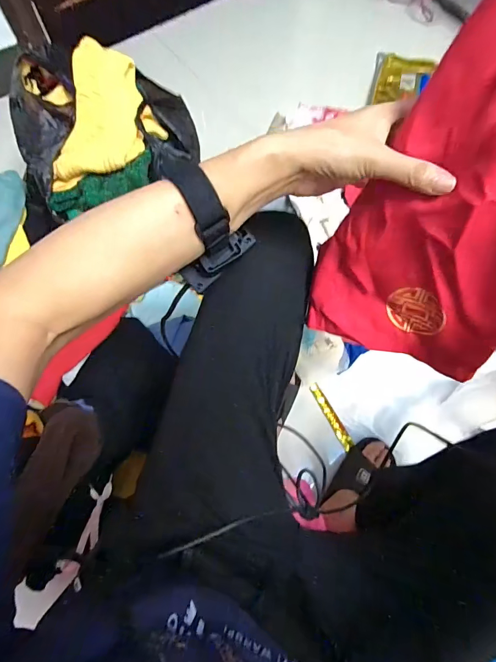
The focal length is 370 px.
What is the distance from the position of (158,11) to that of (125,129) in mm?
826

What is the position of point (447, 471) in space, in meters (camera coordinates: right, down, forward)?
(0.247, 0.173, 0.453)

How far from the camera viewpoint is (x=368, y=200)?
1.040 ft

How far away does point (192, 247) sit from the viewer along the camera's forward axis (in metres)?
0.27

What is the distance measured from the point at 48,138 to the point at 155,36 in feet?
2.35

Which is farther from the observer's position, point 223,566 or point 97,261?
point 223,566

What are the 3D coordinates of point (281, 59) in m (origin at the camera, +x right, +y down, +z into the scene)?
(0.118, -0.949, 1.283)

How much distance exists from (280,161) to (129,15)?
4.057 ft

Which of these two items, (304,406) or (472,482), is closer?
(472,482)

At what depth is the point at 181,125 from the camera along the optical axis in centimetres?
68.0

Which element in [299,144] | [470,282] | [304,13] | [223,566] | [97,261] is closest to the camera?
[97,261]

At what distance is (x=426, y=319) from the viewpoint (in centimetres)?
36.0

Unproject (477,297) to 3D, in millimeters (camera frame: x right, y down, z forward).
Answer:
(194, -29, 311)

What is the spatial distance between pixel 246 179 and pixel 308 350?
1.683ft

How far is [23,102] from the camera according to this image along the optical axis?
1.959 ft

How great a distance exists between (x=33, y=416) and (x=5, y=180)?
0.40 m

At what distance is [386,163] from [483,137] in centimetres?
5.9

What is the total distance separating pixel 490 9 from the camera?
214mm

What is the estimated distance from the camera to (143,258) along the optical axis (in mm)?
248

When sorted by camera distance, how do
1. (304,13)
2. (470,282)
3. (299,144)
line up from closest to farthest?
(299,144) → (470,282) → (304,13)

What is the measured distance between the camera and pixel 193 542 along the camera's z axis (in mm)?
352

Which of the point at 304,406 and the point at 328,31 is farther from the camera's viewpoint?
the point at 328,31

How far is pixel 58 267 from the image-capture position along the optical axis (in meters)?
0.22
